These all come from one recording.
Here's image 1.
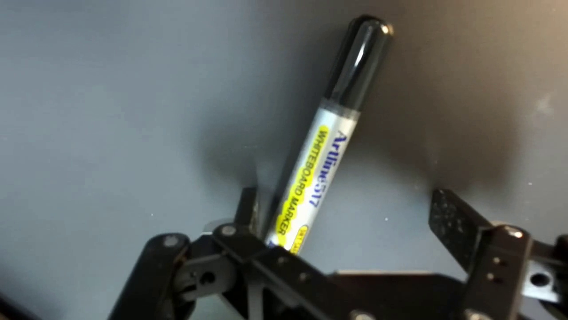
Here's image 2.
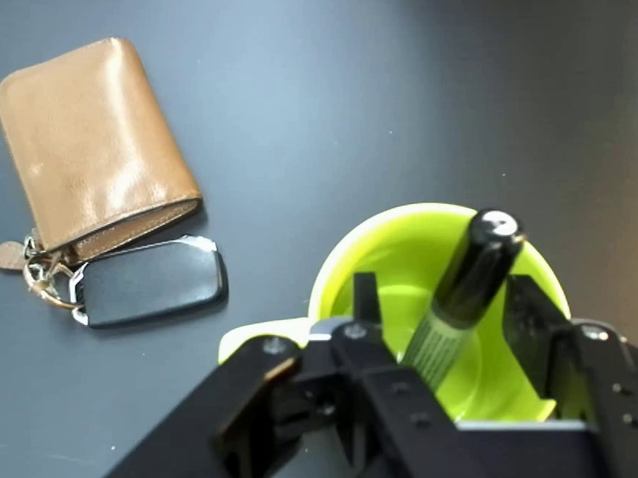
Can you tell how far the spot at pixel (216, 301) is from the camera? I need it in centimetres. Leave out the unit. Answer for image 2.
26.6
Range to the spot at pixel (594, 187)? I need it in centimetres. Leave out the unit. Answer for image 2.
29.3
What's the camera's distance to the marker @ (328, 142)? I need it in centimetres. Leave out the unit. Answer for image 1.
14.3
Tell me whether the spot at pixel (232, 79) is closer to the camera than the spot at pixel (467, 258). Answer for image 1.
no
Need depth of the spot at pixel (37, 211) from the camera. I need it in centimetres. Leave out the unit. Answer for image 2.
26.3
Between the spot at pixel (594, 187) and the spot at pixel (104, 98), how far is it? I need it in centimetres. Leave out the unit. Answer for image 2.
27.0
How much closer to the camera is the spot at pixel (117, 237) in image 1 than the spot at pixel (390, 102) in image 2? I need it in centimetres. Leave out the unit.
13.3
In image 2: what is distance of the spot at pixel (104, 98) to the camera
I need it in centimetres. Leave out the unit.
28.8
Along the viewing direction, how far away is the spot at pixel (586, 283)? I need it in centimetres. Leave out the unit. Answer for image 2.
27.4
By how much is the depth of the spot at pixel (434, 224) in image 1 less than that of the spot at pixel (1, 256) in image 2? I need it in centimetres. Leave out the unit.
12.4
